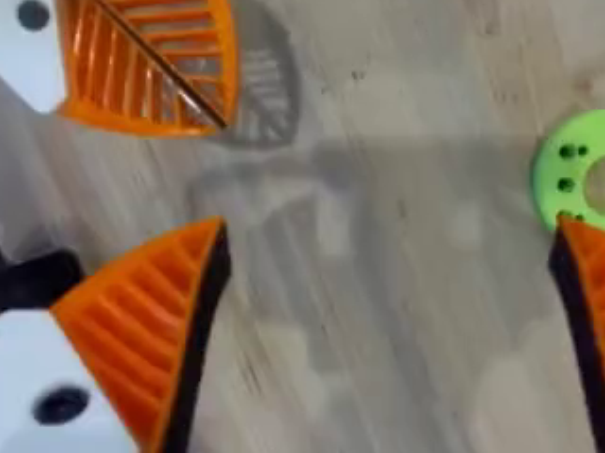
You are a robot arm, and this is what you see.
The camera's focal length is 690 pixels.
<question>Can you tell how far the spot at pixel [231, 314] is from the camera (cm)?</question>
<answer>43.6</answer>
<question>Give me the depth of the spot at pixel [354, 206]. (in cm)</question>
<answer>41.9</answer>
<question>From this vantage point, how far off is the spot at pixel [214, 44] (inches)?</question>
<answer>9.7</answer>
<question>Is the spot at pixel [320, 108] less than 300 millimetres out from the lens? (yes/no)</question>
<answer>no</answer>
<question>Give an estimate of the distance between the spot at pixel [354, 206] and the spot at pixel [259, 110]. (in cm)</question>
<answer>8.0</answer>
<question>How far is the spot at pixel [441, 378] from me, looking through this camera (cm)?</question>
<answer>43.0</answer>
